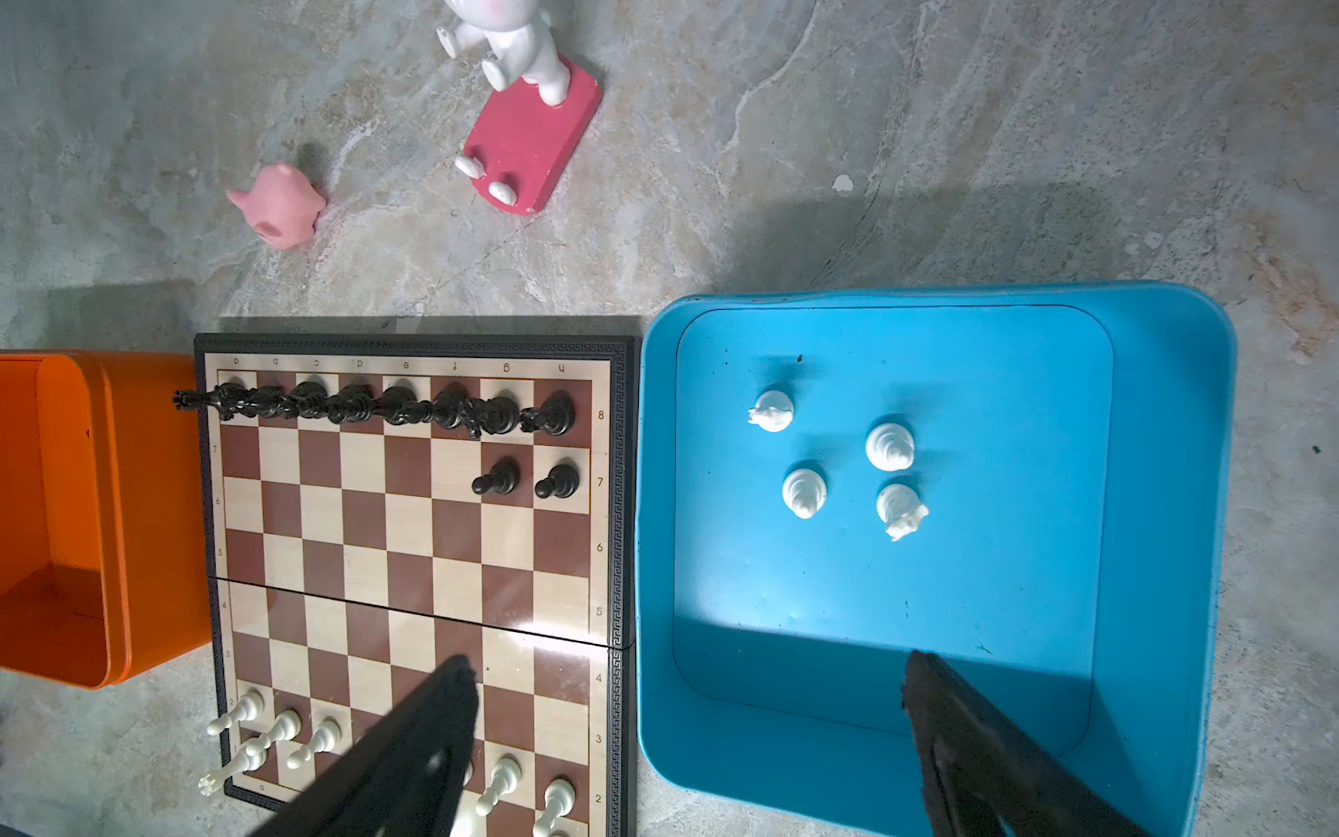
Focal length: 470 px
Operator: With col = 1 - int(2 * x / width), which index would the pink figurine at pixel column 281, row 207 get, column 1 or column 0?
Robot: Column 1.
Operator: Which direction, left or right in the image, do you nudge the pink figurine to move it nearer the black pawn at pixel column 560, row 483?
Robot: Right.
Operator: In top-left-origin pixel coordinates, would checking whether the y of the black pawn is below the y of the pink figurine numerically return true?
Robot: No.
